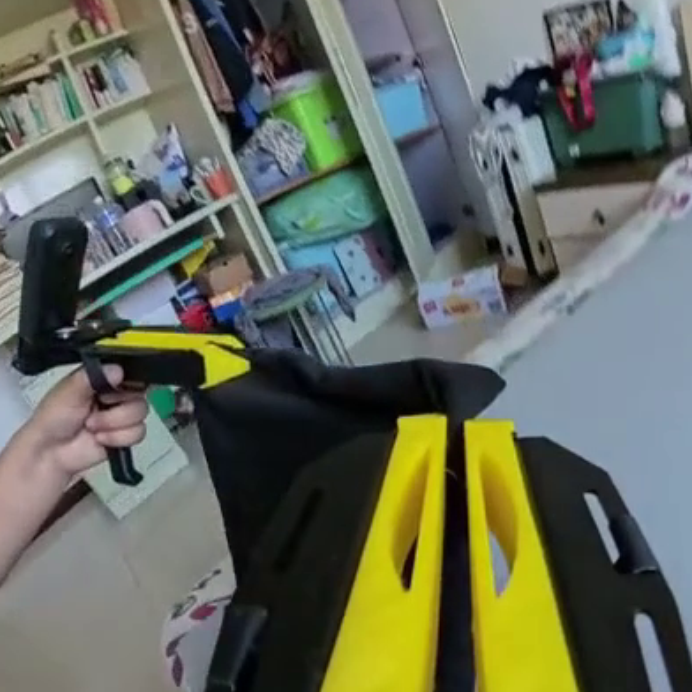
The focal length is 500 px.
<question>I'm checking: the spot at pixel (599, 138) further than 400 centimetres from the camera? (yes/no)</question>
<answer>No.</answer>
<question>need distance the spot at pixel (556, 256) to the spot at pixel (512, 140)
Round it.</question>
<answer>Around 62 centimetres.</answer>
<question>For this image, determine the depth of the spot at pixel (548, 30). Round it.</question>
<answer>Around 236 centimetres.</answer>
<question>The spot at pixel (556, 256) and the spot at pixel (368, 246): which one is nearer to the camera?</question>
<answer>The spot at pixel (556, 256).</answer>
